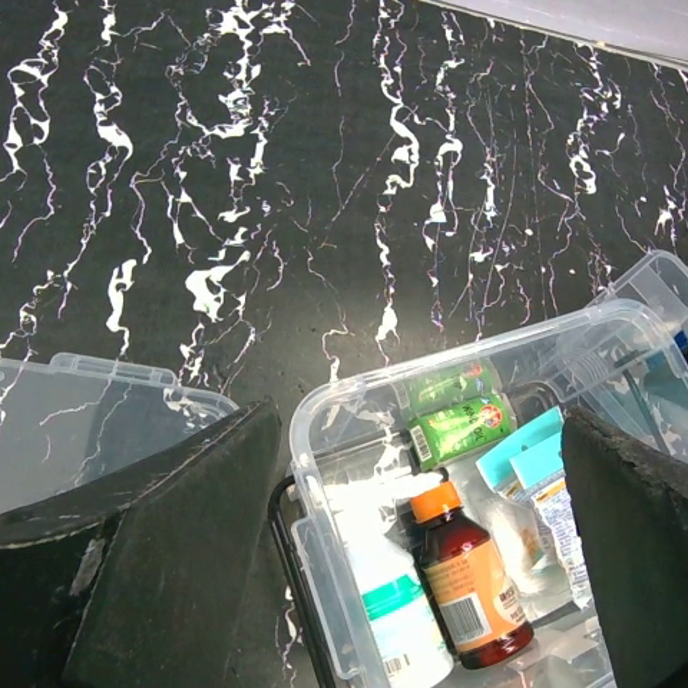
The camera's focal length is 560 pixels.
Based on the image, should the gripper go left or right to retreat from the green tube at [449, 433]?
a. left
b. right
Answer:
a
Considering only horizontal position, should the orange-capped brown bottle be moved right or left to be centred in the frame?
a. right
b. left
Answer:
b
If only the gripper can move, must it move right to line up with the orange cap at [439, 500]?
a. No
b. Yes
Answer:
b
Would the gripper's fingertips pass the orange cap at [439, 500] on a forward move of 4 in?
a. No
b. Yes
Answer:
b
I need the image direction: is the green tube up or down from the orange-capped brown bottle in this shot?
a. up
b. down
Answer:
a
